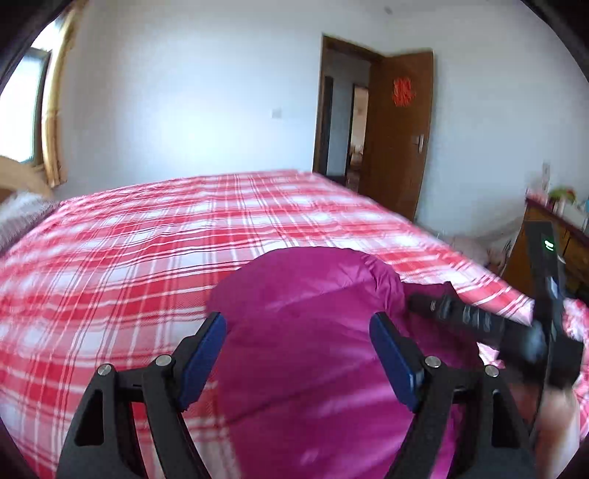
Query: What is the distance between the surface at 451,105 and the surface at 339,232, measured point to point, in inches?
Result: Approx. 77.3 inches.
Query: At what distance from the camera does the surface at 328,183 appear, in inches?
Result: Approx. 39.0 inches.
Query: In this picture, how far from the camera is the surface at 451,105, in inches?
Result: Approx. 52.1 inches.
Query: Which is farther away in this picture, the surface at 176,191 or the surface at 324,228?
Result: The surface at 176,191.
